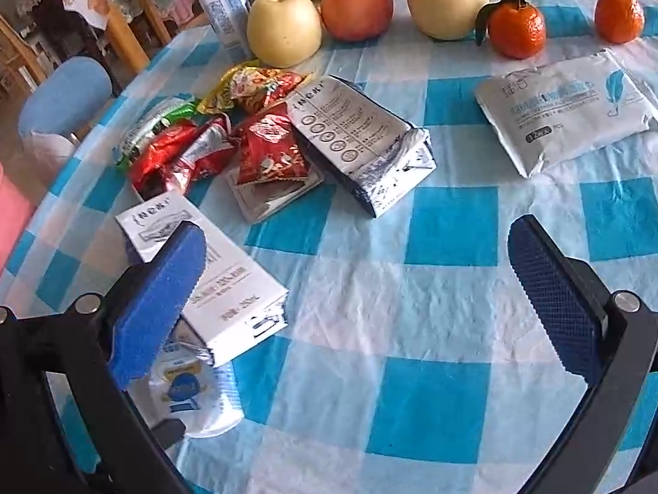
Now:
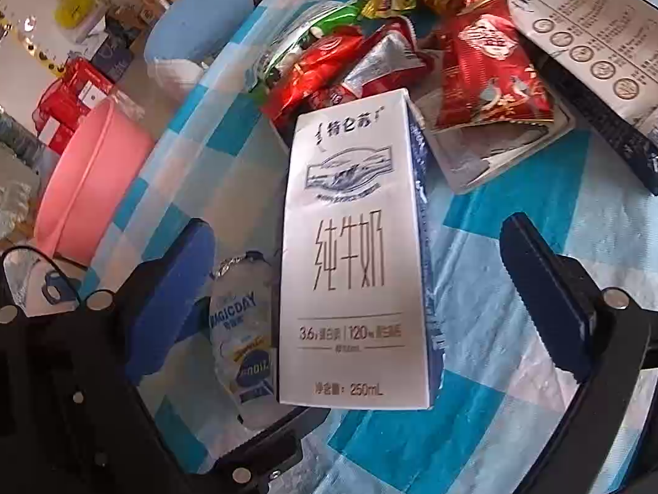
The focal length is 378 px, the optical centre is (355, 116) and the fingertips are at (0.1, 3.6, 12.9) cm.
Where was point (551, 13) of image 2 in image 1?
[315, 111]
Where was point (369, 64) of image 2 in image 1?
[199, 146]
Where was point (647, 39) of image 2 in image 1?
[370, 125]
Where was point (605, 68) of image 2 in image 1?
[340, 144]
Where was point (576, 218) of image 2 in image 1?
[325, 233]
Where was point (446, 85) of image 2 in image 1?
[242, 159]
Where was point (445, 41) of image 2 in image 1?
[242, 132]
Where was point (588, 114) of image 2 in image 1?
[332, 172]
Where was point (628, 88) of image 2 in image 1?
[351, 155]
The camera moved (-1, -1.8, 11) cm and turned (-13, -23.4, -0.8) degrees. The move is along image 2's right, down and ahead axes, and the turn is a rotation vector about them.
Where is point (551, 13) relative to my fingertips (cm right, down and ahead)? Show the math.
In image 1: (315, 111)
Lens distortion: too large to triangulate
Estimated depth ≈ 16.4 cm
Right of the camera ≈ 9.6 cm
Down from the camera ≈ -5.1 cm
Offset = (right, down, depth) − fingertips = (9.6, -5.1, 16.4) − (0.1, 3.6, 12.9) = (9.5, -8.7, 3.5) cm
Between the fingers? no
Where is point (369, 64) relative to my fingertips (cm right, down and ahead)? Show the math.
In image 1: (199, 146)
Lens distortion: small
Corrected for the turn = (199, 146) rotated by (13, 23.4, 0.8) degrees = (362, 59)
Disparity in x = 362 − 369 = -7 px, too small to triangulate
Estimated depth ≈ 20.2 cm
Right of the camera = (x − centre x) × depth / focal length = (369 − 355) × 20.2 / 378 = 0.7 cm
Down from the camera = (y − centre y) × depth / focal length = (64 − 116) × 20.2 / 378 = -2.8 cm
Offset = (right, down, depth) − fingertips = (0.7, -2.8, 20.2) − (0.1, 3.6, 12.9) = (0.6, -6.4, 7.3) cm
Between the fingers? no
